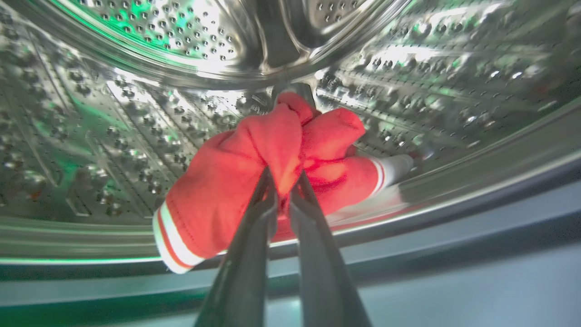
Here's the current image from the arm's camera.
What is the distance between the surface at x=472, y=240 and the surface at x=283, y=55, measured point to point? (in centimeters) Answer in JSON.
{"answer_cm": 35.3}

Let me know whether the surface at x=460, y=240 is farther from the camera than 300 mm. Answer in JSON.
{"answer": false}

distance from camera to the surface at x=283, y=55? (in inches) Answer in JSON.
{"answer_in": 14.7}

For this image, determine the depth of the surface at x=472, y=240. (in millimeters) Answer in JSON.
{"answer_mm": 118}

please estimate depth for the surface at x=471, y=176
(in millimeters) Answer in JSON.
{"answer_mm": 137}

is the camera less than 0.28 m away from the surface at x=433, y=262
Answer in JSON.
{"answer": true}

